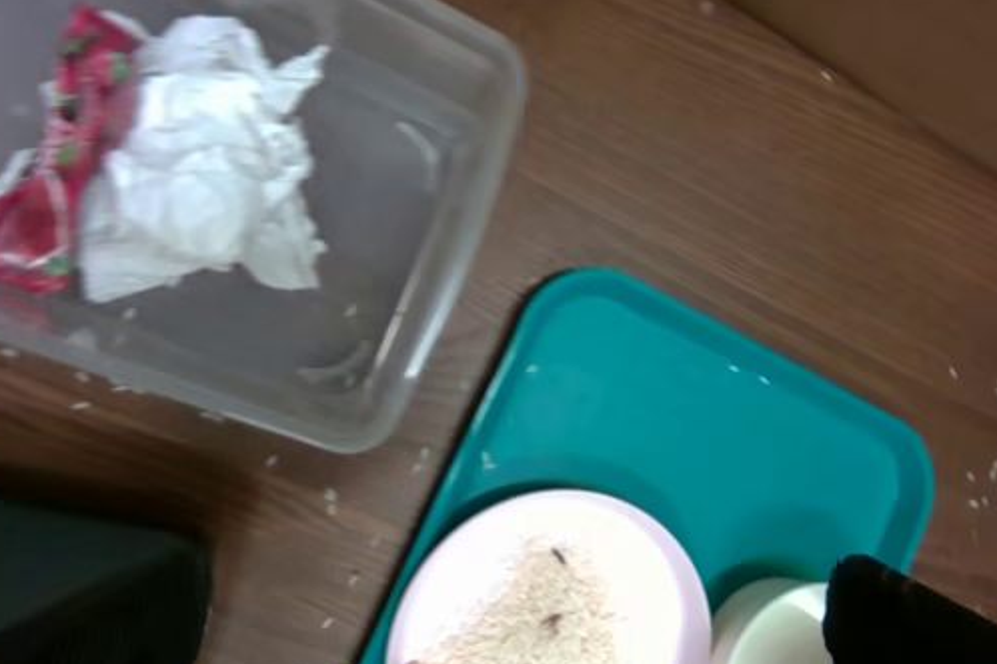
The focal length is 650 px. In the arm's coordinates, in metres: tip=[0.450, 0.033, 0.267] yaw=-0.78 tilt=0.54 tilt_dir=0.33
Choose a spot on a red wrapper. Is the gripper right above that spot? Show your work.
Red wrapper: pixel (11, 241)
Where the gripper would land: (390, 419)
Offset right in the picture ≈ -0.171 m
Offset up in the picture ≈ 0.084 m
Picture right, in the arm's axes = (cos(yaw), sin(yaw)) = (cos(-0.78), sin(-0.78)) = (0.711, -0.703)
Picture up, in the arm's axes = (-sin(yaw), cos(yaw)) = (0.703, 0.711)
Move = offset right × picture right + offset up × picture up = -0.171 × (0.711, -0.703) + 0.084 × (0.703, 0.711) = (-0.063, 0.180) m
New position = tip + move = (0.450, 0.033) + (-0.063, 0.180) = (0.387, 0.213) m
Length of the move = √((-0.063)² + 0.180²) = 0.191 m
Lined up (within 0.02 m)? 0.191 ≥ 0.02, so no
